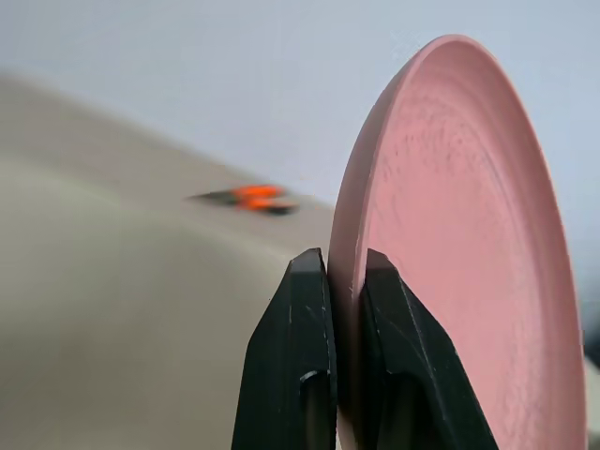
The offset in depth of the spot at [452, 122] relative to the spot at [410, 329] is 0.099 m.
Of the spot at [396, 286] and the spot at [397, 148], the one in front from the camera's view is the spot at [396, 286].
The camera sees the spot at [486, 309] at a depth of 0.179 m.
The distance from the camera to the spot at [489, 392] is 0.172 m.
Looking through the camera, the spot at [478, 243] is about 0.181 m away.
Taking depth into account, the spot at [478, 243] and the spot at [489, 392] are 0.070 m apart.
